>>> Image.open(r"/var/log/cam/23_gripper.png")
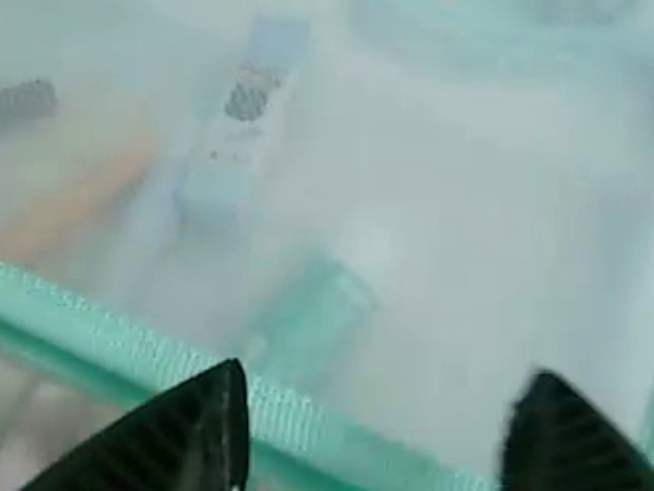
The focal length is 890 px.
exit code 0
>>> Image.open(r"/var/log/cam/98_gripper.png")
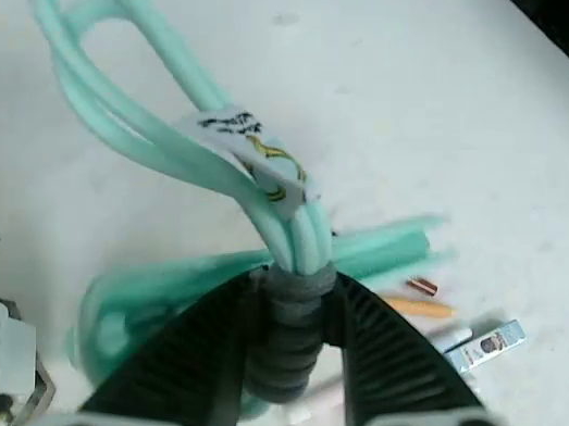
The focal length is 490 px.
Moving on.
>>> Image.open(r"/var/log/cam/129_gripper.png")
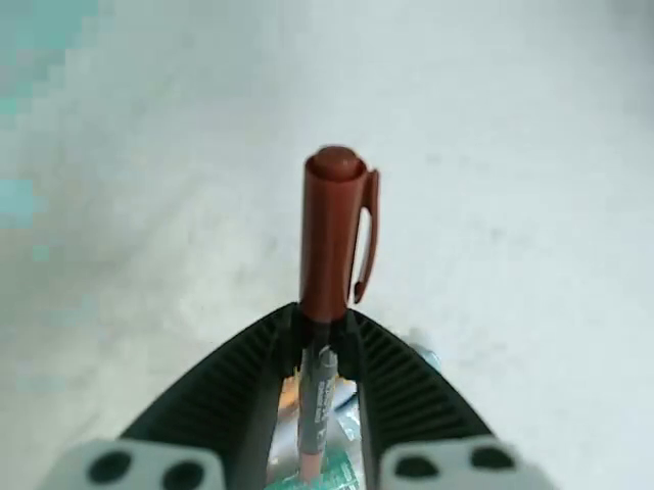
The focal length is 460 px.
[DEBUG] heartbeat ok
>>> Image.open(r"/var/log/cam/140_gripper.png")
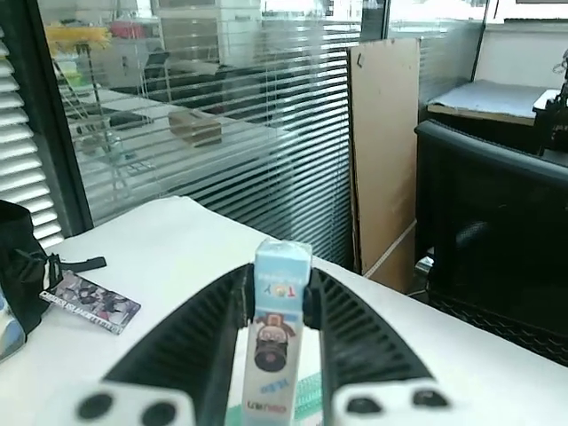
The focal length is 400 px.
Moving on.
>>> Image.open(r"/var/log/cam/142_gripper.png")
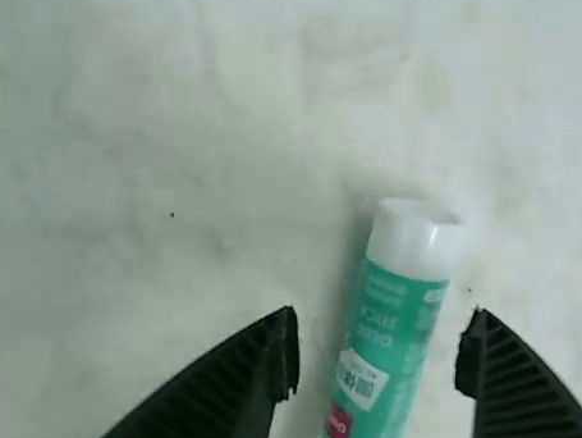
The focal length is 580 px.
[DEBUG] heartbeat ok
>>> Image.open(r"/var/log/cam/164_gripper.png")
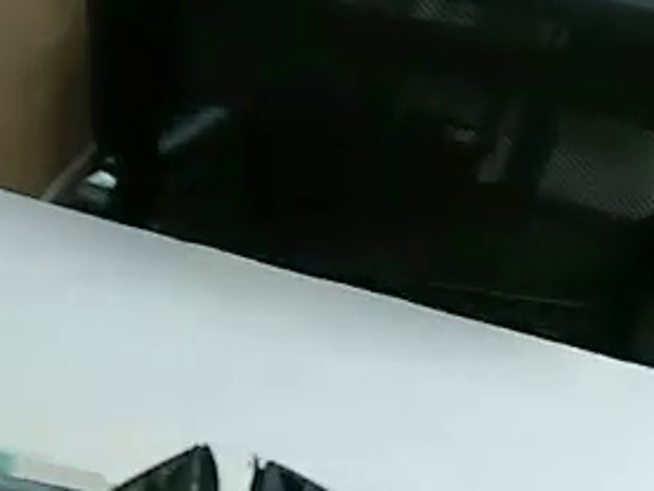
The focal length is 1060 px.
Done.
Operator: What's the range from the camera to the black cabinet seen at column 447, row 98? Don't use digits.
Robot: six hundred twenty-five millimetres
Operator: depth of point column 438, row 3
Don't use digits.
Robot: five hundred eighty-four millimetres
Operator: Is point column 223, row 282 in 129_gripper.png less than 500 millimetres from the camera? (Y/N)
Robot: Y
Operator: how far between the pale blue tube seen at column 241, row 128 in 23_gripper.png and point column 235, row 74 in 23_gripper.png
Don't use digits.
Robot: nineteen millimetres
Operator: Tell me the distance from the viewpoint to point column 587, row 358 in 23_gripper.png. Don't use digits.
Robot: one hundred ninety-seven millimetres
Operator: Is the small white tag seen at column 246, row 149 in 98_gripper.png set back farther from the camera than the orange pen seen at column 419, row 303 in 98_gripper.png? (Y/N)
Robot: N
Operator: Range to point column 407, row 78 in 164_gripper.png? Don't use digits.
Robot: six hundred twenty-seven millimetres
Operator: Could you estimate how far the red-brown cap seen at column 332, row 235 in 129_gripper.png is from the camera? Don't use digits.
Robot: one hundred five millimetres
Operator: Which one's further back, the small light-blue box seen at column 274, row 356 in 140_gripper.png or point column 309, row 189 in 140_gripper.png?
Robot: point column 309, row 189 in 140_gripper.png
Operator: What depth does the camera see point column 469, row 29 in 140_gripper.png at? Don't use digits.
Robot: one thousand four hundred eighty-three millimetres
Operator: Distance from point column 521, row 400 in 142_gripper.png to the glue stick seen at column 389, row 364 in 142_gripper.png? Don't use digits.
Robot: thirty-eight millimetres
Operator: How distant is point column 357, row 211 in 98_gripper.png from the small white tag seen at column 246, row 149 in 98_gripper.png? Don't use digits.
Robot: two hundred sixty-one millimetres
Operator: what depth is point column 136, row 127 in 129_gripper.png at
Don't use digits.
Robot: two hundred thirteen millimetres
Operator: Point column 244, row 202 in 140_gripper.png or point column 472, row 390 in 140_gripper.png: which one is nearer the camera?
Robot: point column 472, row 390 in 140_gripper.png
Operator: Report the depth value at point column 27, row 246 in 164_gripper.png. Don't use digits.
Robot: five hundred seventy-four millimetres
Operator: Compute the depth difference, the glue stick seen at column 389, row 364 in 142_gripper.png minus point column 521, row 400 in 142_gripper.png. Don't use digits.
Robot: thirty-three millimetres
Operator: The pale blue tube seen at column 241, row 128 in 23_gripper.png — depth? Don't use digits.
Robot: two hundred twenty-nine millimetres
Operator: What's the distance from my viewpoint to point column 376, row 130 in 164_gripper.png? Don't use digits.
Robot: six hundred fifty-nine millimetres
